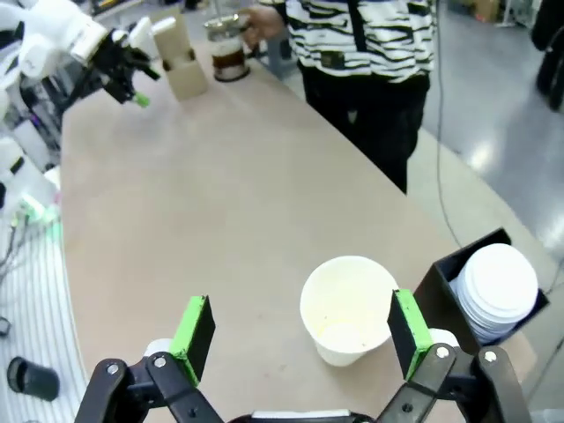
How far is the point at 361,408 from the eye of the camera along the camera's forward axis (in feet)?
1.11

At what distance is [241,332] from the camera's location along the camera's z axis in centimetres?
41.4

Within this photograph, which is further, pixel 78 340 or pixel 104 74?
pixel 104 74

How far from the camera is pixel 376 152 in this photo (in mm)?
713

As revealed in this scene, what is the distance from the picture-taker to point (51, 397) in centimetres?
47.2

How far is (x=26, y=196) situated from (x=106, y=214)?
0.42 meters

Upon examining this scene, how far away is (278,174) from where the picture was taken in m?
0.57

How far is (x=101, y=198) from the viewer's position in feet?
1.93

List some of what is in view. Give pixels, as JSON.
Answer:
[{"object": "cup", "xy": [349, 309]}]

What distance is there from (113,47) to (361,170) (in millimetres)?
523

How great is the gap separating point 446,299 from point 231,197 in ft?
1.26

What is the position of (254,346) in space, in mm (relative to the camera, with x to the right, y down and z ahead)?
(-37, 171, 401)

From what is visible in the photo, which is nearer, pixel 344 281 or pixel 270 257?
pixel 344 281

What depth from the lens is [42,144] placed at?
6.273 feet

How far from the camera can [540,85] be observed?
7.191 feet

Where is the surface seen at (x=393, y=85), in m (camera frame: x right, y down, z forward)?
(0.216, -0.258, 0.563)

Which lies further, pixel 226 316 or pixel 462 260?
pixel 226 316

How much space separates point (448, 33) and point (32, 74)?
12.442 feet
